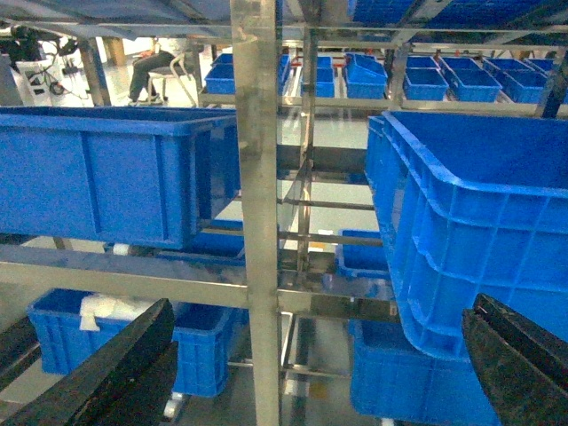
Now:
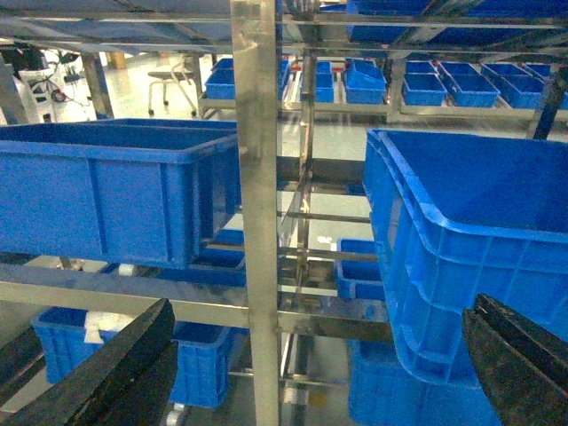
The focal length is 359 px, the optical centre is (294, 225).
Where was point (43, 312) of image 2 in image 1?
[38, 299]
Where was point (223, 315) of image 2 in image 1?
[221, 294]
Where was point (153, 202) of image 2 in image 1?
[149, 178]
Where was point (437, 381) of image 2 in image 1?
[447, 356]
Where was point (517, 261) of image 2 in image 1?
[535, 221]
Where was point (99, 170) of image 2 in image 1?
[92, 144]
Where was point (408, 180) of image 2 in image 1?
[415, 148]
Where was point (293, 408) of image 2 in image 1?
[294, 400]
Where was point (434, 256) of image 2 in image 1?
[445, 219]
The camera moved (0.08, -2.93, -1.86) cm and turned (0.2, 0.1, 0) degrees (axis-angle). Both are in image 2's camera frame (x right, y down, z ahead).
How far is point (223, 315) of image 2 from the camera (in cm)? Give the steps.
In image 1: (221, 294)
Lens distortion: small
With the camera's turn undone = (221, 294) rotated by (-0.2, -0.1, 0) degrees = (220, 295)
Parallax in y = 295 - 315 = -20 px
Pixels from centre = 295 - 225 = 70 px
Depth = (focal length · move down - pixels from centre · move ahead) / parallax = (359 · (-2.93) - 70 · (-1.86)) / (-20) = (-1051.87 - (-130.2)) / (-20) = -921.67 / (-20) = 46.1 cm
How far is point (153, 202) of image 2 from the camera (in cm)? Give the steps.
In image 1: (149, 178)
Lens distortion: small
With the camera's turn undone = (149, 178) rotated by (-0.2, -0.1, 0) degrees = (148, 179)
Parallax in y = 179 - 202 = -23 px
Pixels from centre = 179 - 225 = -46 px
Depth = (focal length · move down - pixels from centre · move ahead) / parallax = (359 · (-2.93) - (-46) · (-1.86)) / (-23) = (-1051.87 - 85.56) / (-23) = -1137.43 / (-23) = 49.5 cm
